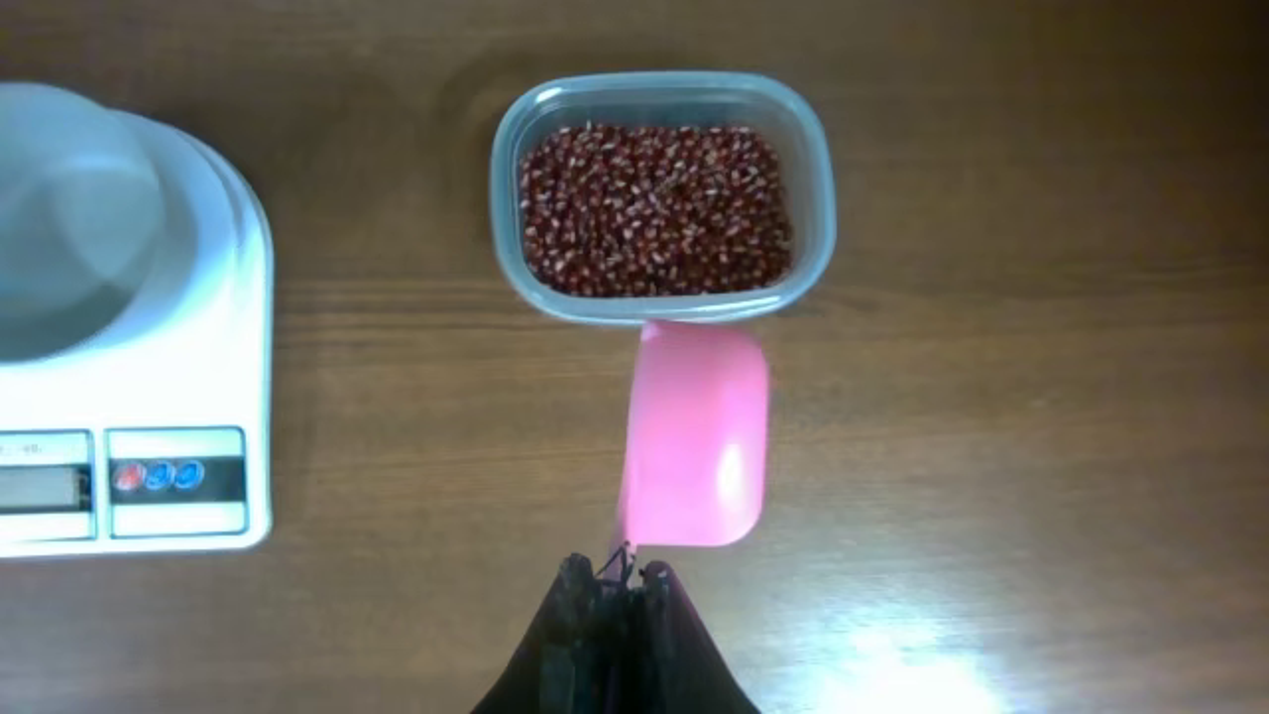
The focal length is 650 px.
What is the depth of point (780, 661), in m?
0.356
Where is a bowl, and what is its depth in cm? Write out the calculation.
Pixel: (631, 98)
Edge pixels: (490, 202), (833, 193)
Apparent span = √((833 - 490)² + (202 - 193)²) = 343 px
Real span ≈ 16.3 cm
Distance from the camera = focal length × real span / apparent span = 650 × 16.3 / 343 = 30.9 cm
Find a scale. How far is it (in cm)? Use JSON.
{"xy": [133, 413], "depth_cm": 32.0}
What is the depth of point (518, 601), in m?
0.348
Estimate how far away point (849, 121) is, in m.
0.396
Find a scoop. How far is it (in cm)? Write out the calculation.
Pixel: (689, 504)
Edge pixels: (684, 543), (712, 325)
Apparent span = √((712 - 684)² + (543 - 325)²) = 220 px
Real span ≈ 3.8 cm
Distance from the camera = focal length × real span / apparent span = 650 × 3.8 / 220 = 11.2 cm
